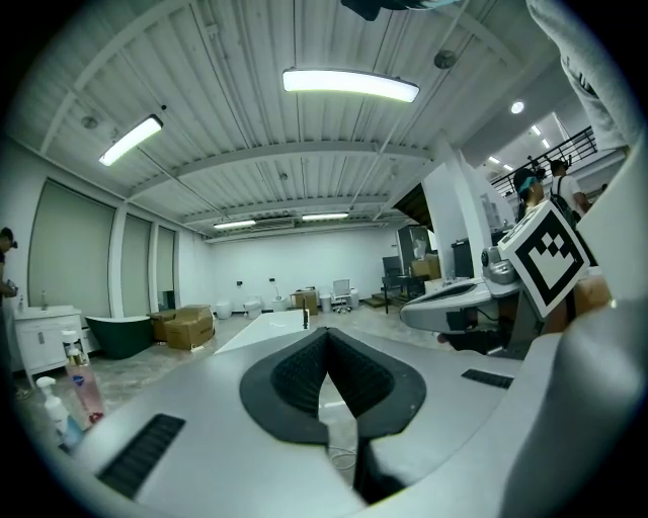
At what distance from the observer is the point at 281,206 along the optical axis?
358.9cm

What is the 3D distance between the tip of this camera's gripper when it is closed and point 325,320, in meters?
3.80

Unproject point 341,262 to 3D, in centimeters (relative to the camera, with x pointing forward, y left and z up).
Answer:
(515.5, -56.3, -23.7)

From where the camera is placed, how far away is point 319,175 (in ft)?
9.15

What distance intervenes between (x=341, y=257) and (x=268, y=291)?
2.71 metres

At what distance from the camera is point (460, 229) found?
226.4 cm

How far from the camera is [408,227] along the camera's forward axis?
142.70 inches

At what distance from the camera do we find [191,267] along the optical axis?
383.2 centimetres

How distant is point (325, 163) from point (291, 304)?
11.952ft

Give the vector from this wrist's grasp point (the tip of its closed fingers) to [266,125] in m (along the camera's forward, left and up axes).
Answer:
(1.411, 0.739, 1.685)

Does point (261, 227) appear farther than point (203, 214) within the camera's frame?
Yes

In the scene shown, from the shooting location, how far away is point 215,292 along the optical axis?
4.68 metres

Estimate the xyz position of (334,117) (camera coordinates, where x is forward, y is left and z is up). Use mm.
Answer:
(1543, -120, 1731)

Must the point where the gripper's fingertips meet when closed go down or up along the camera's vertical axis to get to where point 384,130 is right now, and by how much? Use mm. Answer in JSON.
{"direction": "up", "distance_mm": 1848}

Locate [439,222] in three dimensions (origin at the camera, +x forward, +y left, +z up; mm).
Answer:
(2520, -2206, 645)

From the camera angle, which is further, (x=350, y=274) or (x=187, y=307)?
(x=350, y=274)

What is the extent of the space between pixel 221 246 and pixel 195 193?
9.689 ft

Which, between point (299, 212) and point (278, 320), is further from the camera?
point (299, 212)

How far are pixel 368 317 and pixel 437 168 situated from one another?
140.69 inches

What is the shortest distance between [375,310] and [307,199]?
3.37m

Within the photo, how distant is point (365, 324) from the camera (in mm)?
2959

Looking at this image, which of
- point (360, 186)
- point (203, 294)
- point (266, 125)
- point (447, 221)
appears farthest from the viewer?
point (203, 294)

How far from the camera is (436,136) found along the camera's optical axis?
5.784 feet

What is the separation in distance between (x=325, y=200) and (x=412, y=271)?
258.5cm

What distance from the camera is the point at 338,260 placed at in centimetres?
515.4

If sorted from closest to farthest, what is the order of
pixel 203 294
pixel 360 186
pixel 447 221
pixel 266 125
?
pixel 266 125
pixel 447 221
pixel 360 186
pixel 203 294

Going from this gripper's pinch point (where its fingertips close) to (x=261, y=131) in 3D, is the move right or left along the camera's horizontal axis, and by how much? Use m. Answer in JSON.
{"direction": "left", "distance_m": 0.826}
